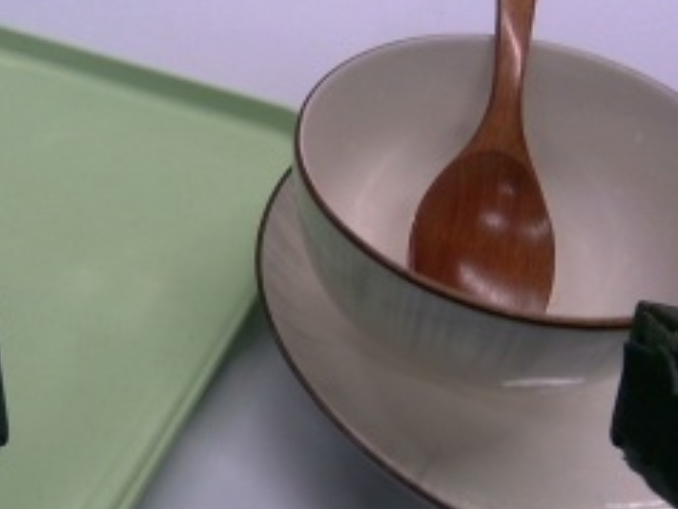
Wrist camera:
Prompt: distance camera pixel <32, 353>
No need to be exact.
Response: 0.19 metres

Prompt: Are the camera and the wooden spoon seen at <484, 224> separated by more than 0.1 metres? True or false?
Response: True

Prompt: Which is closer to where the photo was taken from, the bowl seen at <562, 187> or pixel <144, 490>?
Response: Pixel <144, 490>

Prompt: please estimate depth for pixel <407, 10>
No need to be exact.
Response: 0.38 metres

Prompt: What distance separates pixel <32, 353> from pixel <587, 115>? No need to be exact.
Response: 0.19 metres

